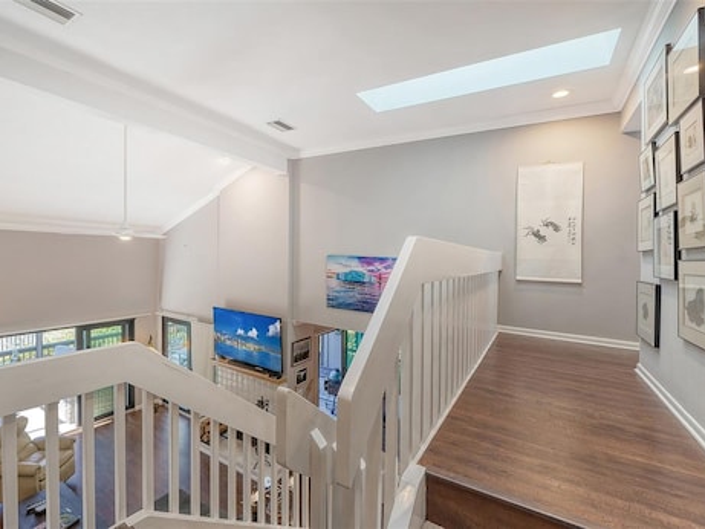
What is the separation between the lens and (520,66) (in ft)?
11.1

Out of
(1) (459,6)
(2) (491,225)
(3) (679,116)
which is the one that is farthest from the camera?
(2) (491,225)

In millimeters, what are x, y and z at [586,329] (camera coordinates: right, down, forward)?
(2231, 633, 3788)

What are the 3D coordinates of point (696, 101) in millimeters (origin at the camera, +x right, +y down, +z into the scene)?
(1448, -699, 1730)

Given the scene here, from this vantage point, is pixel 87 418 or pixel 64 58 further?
pixel 64 58

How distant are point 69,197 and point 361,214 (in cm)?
448

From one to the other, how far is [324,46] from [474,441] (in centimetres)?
270

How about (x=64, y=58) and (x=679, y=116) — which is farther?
(x=64, y=58)

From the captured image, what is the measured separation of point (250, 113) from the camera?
3.76 m

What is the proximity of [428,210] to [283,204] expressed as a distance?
88.1 inches

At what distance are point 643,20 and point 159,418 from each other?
7.99 metres

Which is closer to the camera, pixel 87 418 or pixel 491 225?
pixel 87 418

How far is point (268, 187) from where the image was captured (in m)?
5.61

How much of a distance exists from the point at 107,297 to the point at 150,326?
3.68 feet

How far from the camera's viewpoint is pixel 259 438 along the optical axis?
1.66m

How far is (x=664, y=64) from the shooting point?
2.20 meters

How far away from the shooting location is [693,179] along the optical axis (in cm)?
175

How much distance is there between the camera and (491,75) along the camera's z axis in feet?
11.4

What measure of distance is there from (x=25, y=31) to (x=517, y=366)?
4.29 m

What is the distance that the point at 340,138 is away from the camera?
4.76 metres

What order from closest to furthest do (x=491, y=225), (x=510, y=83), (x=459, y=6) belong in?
(x=459, y=6), (x=510, y=83), (x=491, y=225)

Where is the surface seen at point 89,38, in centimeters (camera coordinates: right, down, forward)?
(-191, -163, 231)

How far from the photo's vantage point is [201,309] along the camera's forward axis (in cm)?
652
